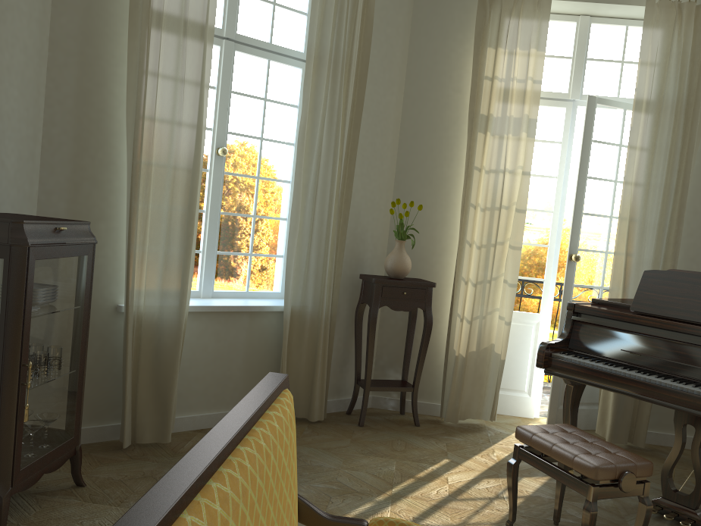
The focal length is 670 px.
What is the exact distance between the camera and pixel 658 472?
4675mm

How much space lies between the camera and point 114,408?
4.22 m

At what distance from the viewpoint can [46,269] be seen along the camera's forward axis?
2964 mm

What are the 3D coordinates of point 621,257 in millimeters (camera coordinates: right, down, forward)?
(2073, -44, 5145)

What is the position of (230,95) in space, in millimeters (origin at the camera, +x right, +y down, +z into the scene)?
(-855, -1198, 4807)

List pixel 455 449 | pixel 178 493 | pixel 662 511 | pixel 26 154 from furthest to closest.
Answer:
pixel 455 449 > pixel 662 511 > pixel 26 154 > pixel 178 493

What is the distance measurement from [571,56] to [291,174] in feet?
8.32

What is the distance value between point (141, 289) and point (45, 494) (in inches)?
50.0

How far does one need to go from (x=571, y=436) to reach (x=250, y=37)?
343 centimetres

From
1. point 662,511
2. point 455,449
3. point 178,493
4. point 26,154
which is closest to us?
point 178,493

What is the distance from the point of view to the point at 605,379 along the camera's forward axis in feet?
12.4

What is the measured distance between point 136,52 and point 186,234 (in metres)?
1.09

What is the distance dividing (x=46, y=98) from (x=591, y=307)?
3403 mm

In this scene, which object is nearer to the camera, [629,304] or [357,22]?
[629,304]

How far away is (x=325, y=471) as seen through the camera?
4.07 meters

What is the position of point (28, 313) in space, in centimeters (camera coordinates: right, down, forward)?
(-137, 21, 285)

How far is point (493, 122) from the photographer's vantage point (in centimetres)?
517

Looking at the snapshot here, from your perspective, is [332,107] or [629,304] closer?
[629,304]

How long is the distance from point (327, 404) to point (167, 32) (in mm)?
2934

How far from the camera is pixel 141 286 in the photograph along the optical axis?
4.12 metres

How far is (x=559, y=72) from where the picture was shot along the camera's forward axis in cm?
559

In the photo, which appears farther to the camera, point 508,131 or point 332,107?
point 508,131

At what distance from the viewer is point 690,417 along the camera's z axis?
3845 mm
